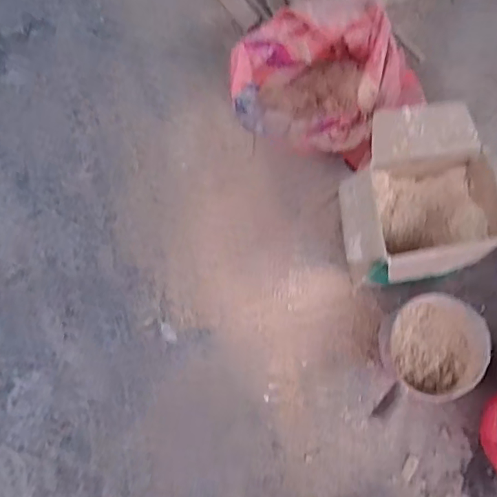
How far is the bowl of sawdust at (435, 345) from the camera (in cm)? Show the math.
Opposite edges: (378, 347), (491, 347)
True size: about 24.8 cm
Size in pixels = 491 - 378 = 113 px
Focal length: about 450 px
Depth = focal length * true size / size in pixels = 450 * 24.8 / 113 = 98.8 cm
